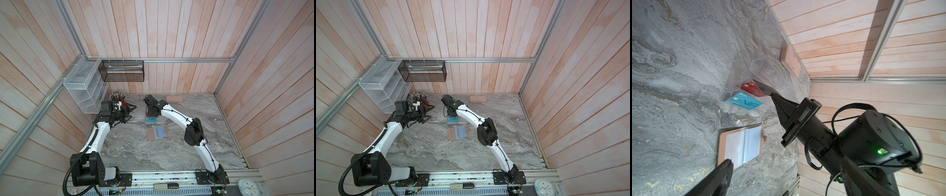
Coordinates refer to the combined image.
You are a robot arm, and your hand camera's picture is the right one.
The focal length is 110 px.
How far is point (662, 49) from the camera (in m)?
0.17
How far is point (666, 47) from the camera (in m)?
0.17
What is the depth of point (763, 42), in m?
0.36
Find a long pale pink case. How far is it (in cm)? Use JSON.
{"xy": [790, 61], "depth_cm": 47.7}
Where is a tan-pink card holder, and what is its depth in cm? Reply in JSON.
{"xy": [741, 145], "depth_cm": 30.4}
